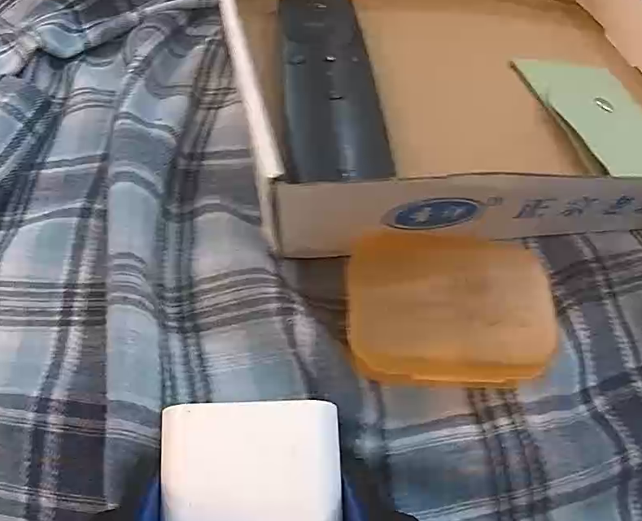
<question>how about the white charger at pixel column 249, row 494, is it farther than 190mm from the camera
Return a boolean.</question>
<answer>False</answer>
<question>Checking: how far is the cardboard box at pixel column 496, row 212 from my camera right now?</question>
<answer>150mm.</answer>
<question>What's the distance from my viewpoint to the surface at column 231, row 476?</question>
<answer>98mm.</answer>
<question>i need the depth for the orange case at pixel column 450, row 314</question>
<answer>134mm.</answer>
